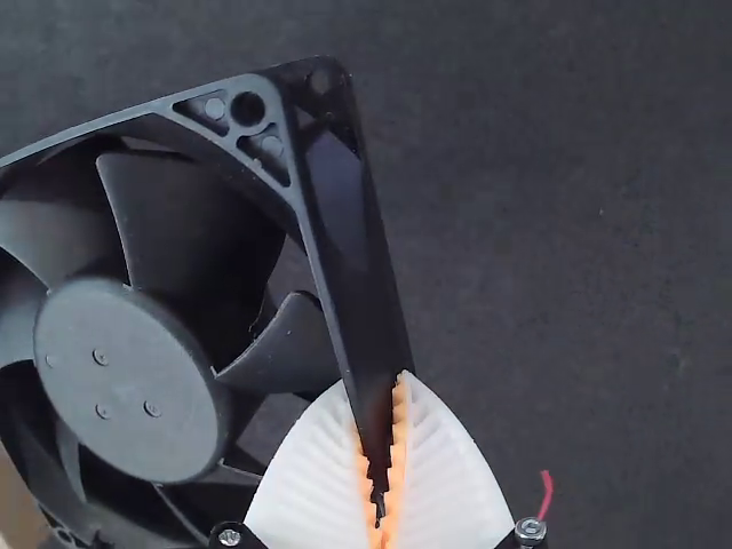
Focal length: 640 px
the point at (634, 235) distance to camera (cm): 21.9
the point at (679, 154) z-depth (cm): 20.8
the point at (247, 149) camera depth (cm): 10.8
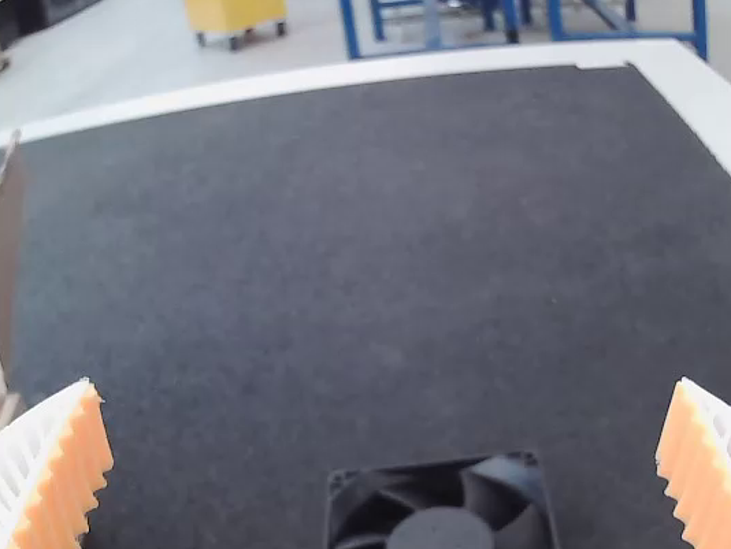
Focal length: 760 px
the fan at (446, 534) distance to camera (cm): 28.2
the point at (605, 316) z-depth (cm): 44.2
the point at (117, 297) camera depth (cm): 55.5
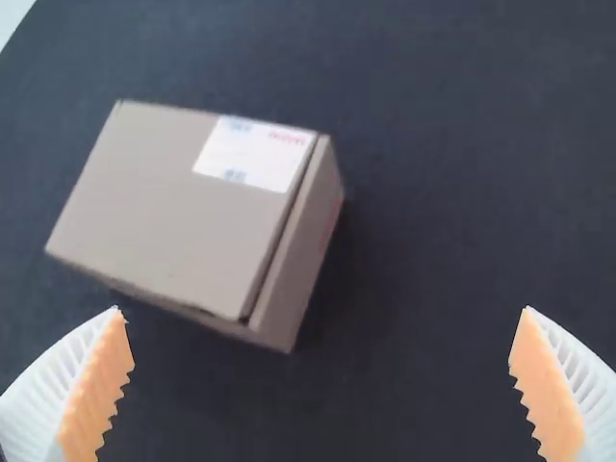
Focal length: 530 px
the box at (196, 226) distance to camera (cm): 31.6
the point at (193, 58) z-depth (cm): 49.5
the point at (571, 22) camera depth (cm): 43.4
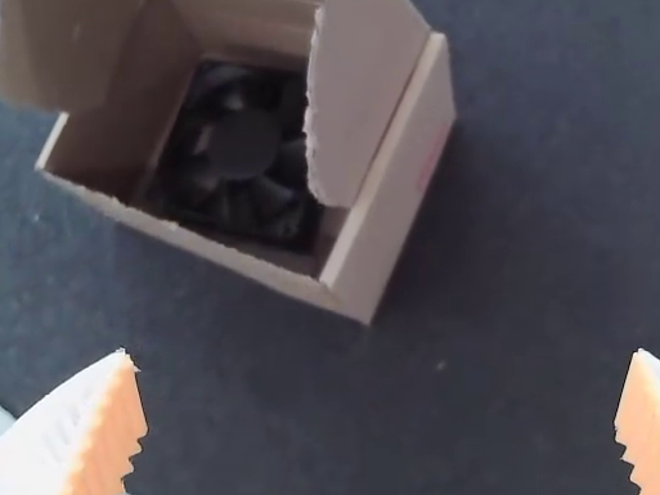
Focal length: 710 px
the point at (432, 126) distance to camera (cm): 34.3
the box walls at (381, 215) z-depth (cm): 31.2
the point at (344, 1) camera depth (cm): 22.9
